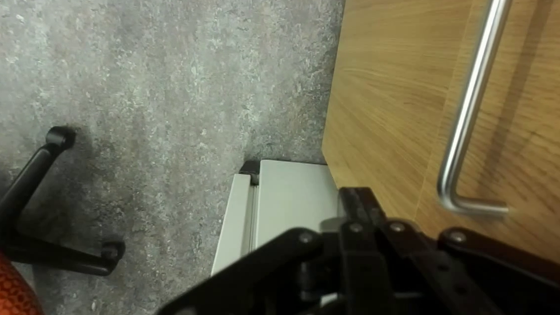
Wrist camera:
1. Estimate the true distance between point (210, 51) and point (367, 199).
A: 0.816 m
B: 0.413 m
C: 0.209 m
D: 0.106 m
A
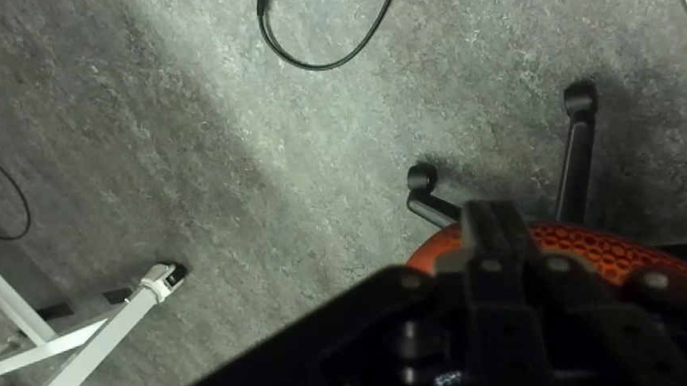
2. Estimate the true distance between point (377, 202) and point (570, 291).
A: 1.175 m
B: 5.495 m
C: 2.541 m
A
